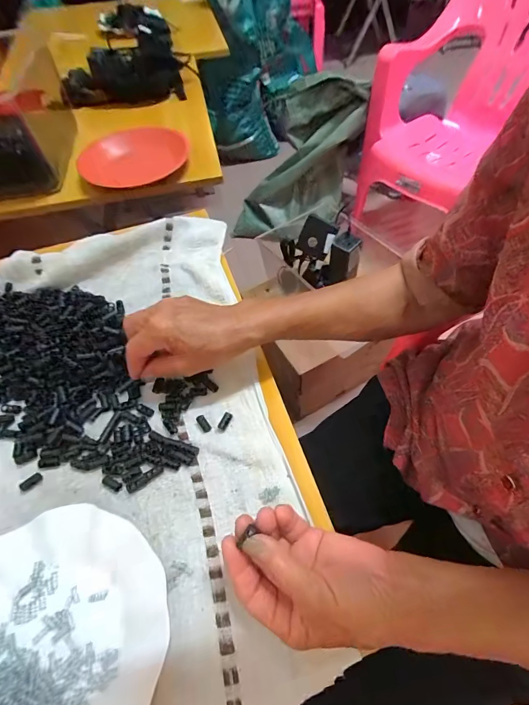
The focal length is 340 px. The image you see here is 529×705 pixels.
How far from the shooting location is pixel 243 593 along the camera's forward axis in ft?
0.796

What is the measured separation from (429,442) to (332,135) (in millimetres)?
1029

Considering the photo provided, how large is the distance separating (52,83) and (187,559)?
4.308 ft

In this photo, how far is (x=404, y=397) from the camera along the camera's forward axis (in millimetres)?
405

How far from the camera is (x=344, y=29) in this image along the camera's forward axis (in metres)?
2.100

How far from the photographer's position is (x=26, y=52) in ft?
3.062

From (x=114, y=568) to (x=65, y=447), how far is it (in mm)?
132

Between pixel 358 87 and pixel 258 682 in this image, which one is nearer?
pixel 258 682

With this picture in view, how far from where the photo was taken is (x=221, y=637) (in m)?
0.265

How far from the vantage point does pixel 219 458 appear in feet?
1.134

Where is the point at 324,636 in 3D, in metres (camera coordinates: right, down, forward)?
(0.041, 0.191, 0.219)

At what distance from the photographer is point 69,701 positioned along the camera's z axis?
25.0cm

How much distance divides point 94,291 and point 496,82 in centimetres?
124.7

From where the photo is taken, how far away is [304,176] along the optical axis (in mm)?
1098

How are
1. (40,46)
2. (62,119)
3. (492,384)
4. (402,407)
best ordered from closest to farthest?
(492,384), (402,407), (62,119), (40,46)

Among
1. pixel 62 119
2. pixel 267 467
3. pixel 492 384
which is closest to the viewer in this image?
pixel 492 384

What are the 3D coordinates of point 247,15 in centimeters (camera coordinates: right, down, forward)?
(-5.2, -115.7, 124.0)

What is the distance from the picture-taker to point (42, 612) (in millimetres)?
284

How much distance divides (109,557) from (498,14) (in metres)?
1.481

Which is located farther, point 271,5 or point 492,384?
point 271,5

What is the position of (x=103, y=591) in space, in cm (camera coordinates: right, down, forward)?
(-13.3, 20.1, 28.7)

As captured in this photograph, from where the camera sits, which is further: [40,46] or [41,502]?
[40,46]

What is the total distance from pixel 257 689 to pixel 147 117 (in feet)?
3.486
